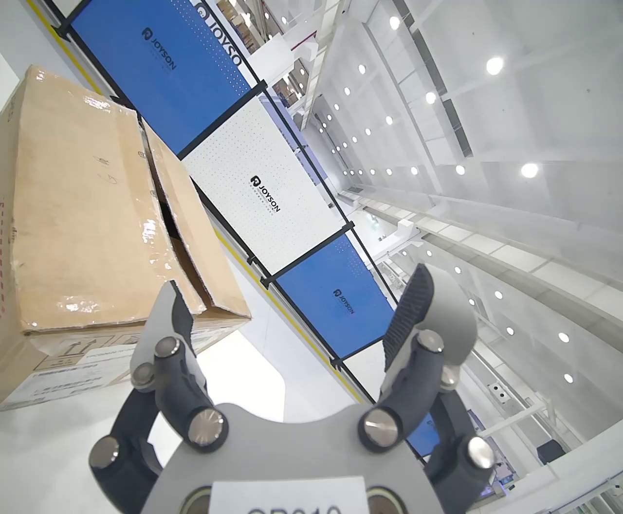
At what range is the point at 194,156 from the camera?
2.13m

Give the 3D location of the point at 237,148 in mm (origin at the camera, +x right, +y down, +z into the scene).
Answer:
(-615, -1033, 2116)

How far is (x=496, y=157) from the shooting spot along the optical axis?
5422mm

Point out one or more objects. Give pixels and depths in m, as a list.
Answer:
- box (98, 219): 0.198 m

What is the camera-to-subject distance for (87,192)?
0.20 m

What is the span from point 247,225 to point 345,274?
1177 mm

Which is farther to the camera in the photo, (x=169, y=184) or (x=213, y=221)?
(x=213, y=221)

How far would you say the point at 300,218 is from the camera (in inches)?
94.08

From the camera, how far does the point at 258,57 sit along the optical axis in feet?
19.23

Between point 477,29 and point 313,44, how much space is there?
13.896 feet

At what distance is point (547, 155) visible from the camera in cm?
440.7

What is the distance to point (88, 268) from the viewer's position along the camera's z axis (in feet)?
0.57

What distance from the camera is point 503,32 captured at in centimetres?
370.9

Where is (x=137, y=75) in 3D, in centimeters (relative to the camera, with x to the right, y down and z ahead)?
(-141.7, -160.1, 185.4)

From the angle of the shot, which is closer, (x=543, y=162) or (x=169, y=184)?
(x=169, y=184)

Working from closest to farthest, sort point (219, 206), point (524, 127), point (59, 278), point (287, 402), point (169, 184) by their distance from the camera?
point (59, 278) → point (169, 184) → point (287, 402) → point (219, 206) → point (524, 127)

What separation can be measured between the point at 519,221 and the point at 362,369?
19.503 feet

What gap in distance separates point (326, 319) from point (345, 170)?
7.81 metres
